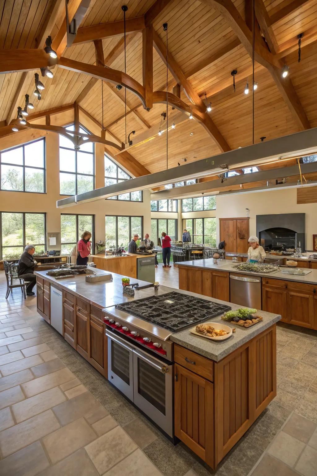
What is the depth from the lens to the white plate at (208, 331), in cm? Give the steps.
Edge pixels: (195, 326), (231, 335)
Physical size across the line of sight ≈ 28.8 cm
Size in pixels = √((231 − 195)² + (335 − 326)²) = 37 px
Focal length ≈ 240 px
Distance from the camera = focal length × physical size ÷ size in pixels = 240 × 28.8 ÷ 37 = 186.8 cm
